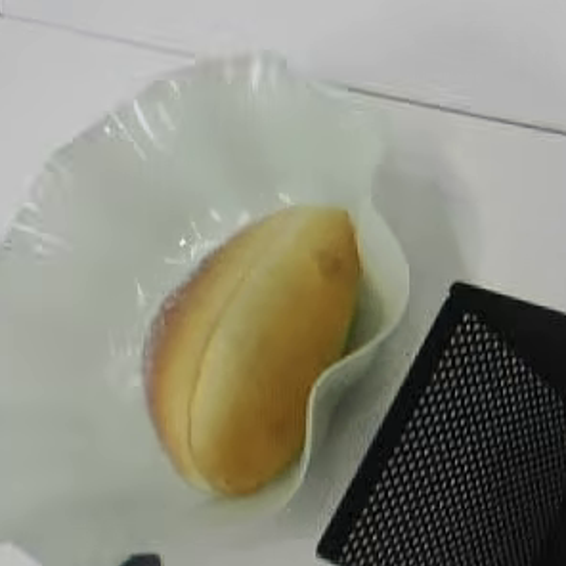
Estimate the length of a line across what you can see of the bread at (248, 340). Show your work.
Physical size ≈ 10.8 cm
Edges: (187, 481), (308, 206)
Size in the image = sqrt((308 - 187)^2 + (481 - 206)^2) = 300 px
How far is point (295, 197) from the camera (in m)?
0.395
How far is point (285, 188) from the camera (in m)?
0.397
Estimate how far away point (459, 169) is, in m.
0.369
